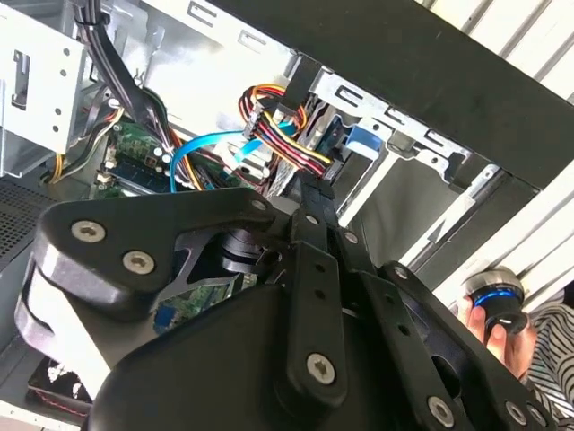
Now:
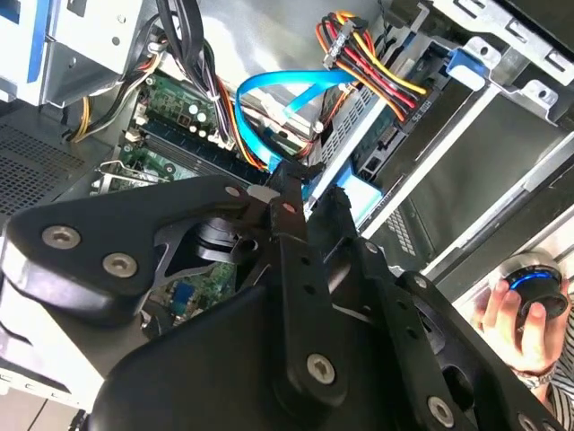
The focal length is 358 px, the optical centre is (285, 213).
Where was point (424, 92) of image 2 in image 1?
[329, 161]
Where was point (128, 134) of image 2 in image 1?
[100, 176]
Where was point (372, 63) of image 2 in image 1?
[282, 138]
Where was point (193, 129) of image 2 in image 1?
[159, 170]
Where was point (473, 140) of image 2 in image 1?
[412, 179]
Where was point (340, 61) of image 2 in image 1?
[257, 133]
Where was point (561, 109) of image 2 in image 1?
[452, 174]
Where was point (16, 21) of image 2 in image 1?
out of view
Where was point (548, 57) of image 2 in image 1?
[427, 135]
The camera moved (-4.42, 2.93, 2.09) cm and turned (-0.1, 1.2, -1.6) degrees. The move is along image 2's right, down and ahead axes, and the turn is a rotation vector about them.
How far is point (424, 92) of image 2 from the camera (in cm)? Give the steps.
Match in image 1: (329, 161)
Lens distortion: small
Without the rotation = (329, 161) rotated by (0.1, -1.2, 1.6) degrees = (323, 162)
Shift in x = 323 - 424 = -101 px
Pixels from centre = 323 - 285 = 38 px
Depth = (focal length * move right - pixels from centre * move ahead) / shift = (358 * (-4.42) - 38 * 2.09) / (-101) = (-1582.36 - 79.42) / (-101) = -1661.78 / (-101) = 16.5 cm
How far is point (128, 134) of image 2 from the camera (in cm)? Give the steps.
Match in image 1: (100, 176)
Lens distortion: small
Without the rotation = (100, 176) rotated by (0.1, -1.2, 1.6) degrees = (91, 170)
Shift in x = 91 - 128 = -37 px
Pixels from centre = 91 - 285 = -194 px
Depth = (focal length * move right - pixels from centre * move ahead) / shift = (358 * (-4.42) - (-194) * 2.09) / (-37) = (-1582.36 - (-405.46)) / (-37) = -1176.9 / (-37) = 31.8 cm
